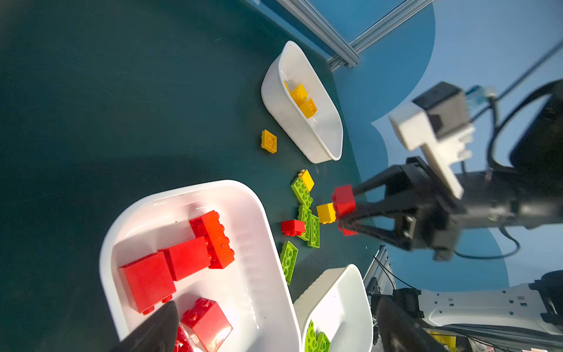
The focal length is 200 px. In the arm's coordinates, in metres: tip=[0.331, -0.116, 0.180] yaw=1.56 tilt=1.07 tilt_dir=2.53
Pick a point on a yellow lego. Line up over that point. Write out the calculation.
Yellow lego: at (325, 210)
Where the gripper would land: (168, 287)
Gap right in the image ≈ 0.330 m
Gap up in the image ≈ 0.130 m
Image right, in the arm's axes = (cos(yaw), sin(yaw)) = (cos(1.56), sin(1.56)) = (0.011, 1.000)
Image up, in the arm's axes = (-sin(yaw), cos(yaw)) = (-1.000, 0.011)
Move = gap right · image right + gap up · image up = 0.330 · (0.011, 1.000) + 0.130 · (-1.000, 0.011) = (-0.126, 0.331) m
New position = tip + move = (0.331, -0.116) + (-0.126, 0.331) = (0.205, 0.215) m
Length of the move = √((-0.126)² + 0.331²) = 0.354 m
Lined up before moving (within 0.02 m)? 0.354 ≥ 0.02, so no
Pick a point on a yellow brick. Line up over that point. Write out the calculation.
Yellow brick: at (303, 174)
Where the gripper would land: (168, 287)
Gap right in the image ≈ 0.251 m
Gap up in the image ≈ 0.193 m
Image right, in the arm's axes = (cos(yaw), sin(yaw)) = (cos(1.56), sin(1.56)) = (0.011, 1.000)
Image up, in the arm's axes = (-sin(yaw), cos(yaw)) = (-1.000, 0.011)
Move = gap right · image right + gap up · image up = 0.251 · (0.011, 1.000) + 0.193 · (-1.000, 0.011) = (-0.190, 0.253) m
New position = tip + move = (0.331, -0.116) + (-0.190, 0.253) = (0.141, 0.137) m
Length of the move = √((-0.190)² + 0.253²) = 0.316 m
Lined up before moving (within 0.02 m)? 0.316 ≥ 0.02, so no
